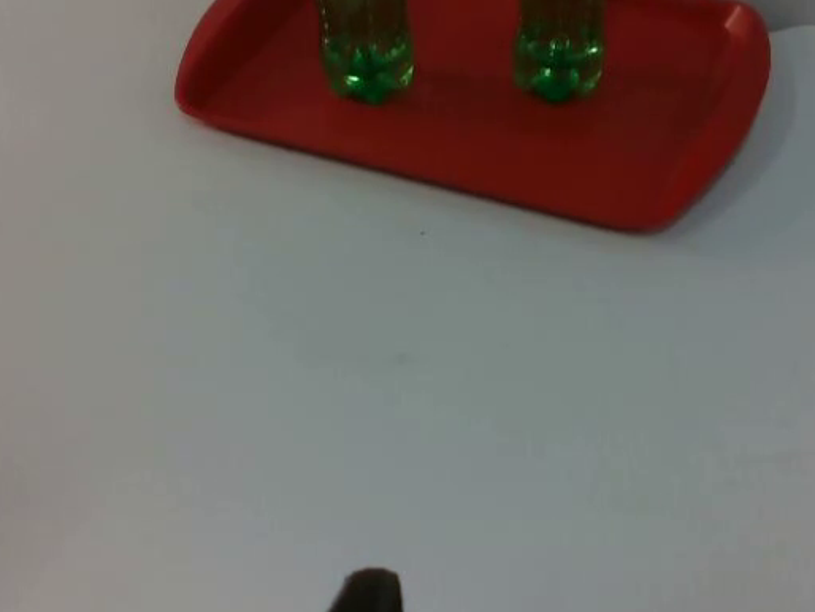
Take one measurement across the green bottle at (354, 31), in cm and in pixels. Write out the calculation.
Actual size: about 5.6 cm
Opposite edges: (323, 34), (408, 27)
Size in pixels = sqrt((408 - 323)^2 + (34 - 27)^2) = 85 px
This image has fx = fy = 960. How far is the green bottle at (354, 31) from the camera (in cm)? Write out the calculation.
Distance = focal length * actual size / size in pixels = 960 * 5.6 / 85 = 63.2 cm
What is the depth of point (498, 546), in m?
0.439
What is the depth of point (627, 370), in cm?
50.4
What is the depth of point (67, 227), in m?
0.593
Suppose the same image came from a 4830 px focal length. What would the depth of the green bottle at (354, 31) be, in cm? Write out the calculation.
Distance = focal length * actual size / size in pixels = 4830 * 5.6 / 85 = 318.2 cm
